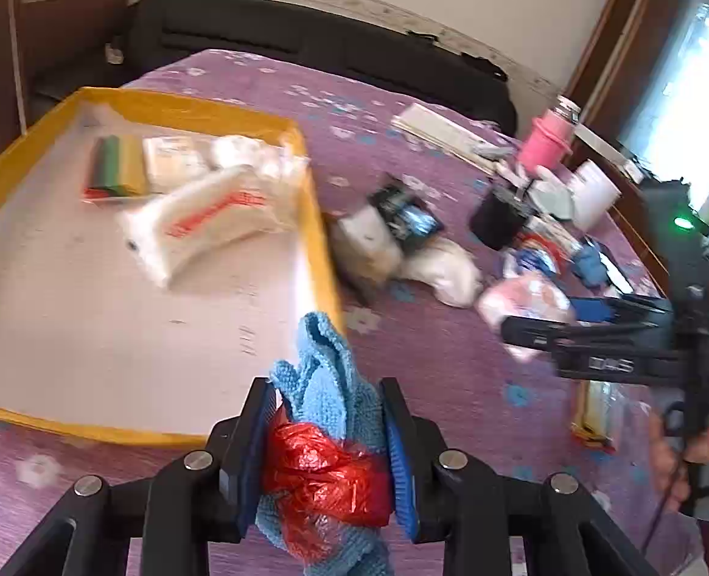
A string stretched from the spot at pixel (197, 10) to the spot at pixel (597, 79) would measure 1.87 m.
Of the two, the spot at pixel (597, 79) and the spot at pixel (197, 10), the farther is the spot at pixel (597, 79).
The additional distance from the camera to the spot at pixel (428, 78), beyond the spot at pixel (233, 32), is 0.23 m.
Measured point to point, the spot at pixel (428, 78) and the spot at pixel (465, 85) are 0.19 m apart.
